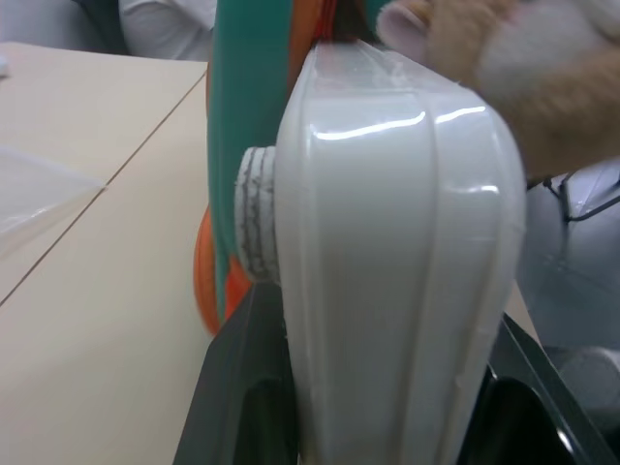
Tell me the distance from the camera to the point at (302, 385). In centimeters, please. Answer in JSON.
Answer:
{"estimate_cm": 5.7}
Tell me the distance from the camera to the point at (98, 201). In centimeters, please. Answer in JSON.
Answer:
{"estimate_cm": 36.4}
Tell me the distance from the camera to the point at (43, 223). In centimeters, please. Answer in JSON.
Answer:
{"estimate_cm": 33.8}
